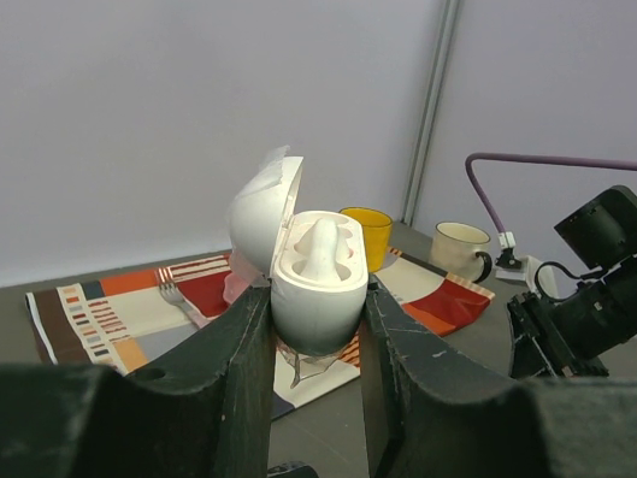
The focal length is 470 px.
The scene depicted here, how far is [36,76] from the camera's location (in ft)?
1.84

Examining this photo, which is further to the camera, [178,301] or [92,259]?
[92,259]

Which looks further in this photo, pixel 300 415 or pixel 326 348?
pixel 300 415

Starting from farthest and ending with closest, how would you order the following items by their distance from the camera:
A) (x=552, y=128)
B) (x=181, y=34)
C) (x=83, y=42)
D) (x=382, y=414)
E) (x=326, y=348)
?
(x=552, y=128)
(x=181, y=34)
(x=83, y=42)
(x=326, y=348)
(x=382, y=414)

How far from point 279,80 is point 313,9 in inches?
5.07

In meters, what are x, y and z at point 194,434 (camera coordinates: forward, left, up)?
(0.052, 0.014, -0.022)

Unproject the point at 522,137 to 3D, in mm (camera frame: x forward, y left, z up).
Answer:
(860, -374, 186)

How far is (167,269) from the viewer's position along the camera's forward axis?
675 millimetres

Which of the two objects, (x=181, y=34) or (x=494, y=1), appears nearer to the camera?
(x=181, y=34)

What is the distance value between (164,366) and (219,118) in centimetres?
69.9

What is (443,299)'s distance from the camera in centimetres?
70.4

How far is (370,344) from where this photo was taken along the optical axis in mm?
103

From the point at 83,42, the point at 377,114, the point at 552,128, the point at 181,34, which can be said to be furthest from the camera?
the point at 377,114

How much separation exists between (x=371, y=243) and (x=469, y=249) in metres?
0.15

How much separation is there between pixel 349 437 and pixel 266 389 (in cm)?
37.6

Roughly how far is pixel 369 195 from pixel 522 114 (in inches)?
13.21

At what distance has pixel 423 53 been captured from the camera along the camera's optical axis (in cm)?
95.5

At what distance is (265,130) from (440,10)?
18.09 inches

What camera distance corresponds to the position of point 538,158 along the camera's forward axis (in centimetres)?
81.2

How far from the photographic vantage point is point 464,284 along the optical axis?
0.72 metres

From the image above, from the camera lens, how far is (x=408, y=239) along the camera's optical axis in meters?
0.96

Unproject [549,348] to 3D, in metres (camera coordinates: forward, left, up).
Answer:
(0.450, -0.220, -0.104)

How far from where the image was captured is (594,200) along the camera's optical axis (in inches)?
16.95
